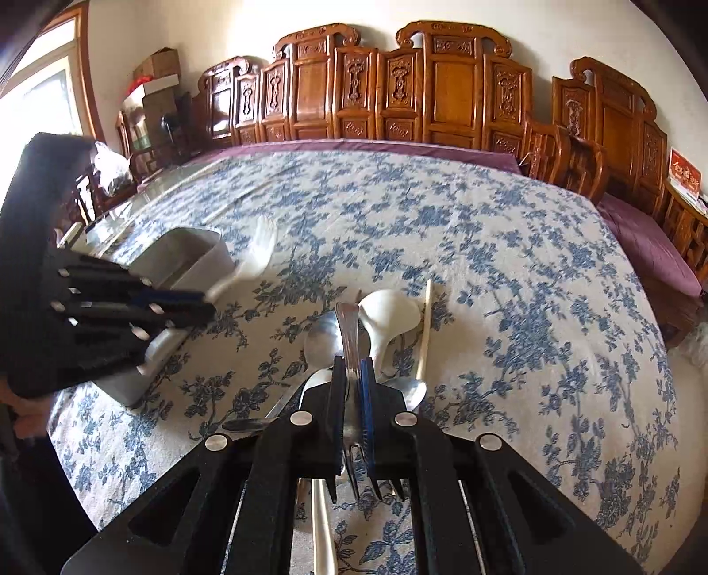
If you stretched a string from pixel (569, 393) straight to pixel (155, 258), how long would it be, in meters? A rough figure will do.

Approximately 0.47 metres

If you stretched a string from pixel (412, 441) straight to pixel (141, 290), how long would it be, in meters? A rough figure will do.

Approximately 0.17 metres

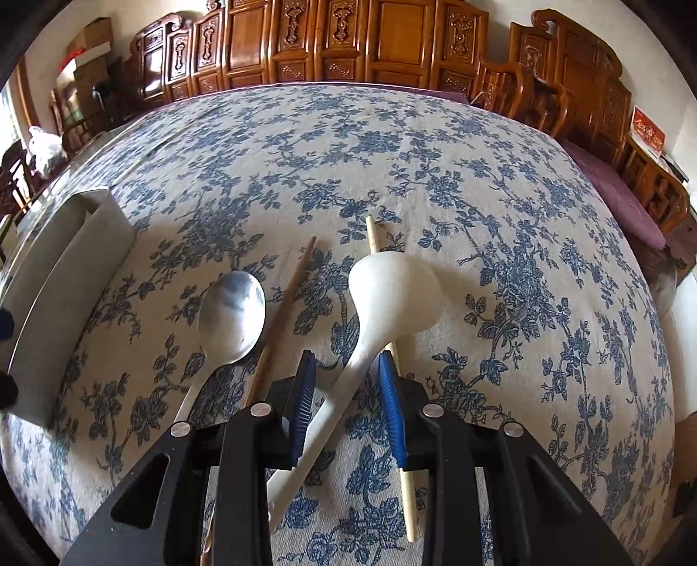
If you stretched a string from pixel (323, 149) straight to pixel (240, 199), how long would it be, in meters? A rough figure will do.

Approximately 0.11 metres

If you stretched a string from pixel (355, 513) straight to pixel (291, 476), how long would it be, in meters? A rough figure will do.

Approximately 0.03 metres

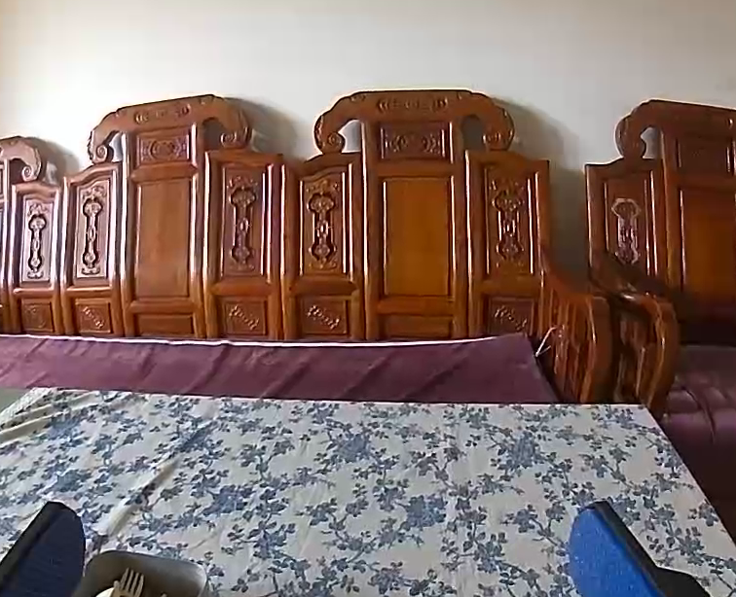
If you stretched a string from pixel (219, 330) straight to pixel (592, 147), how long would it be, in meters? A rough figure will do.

Approximately 1.14 metres

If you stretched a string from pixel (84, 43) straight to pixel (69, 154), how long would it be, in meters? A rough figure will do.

Approximately 0.36 metres

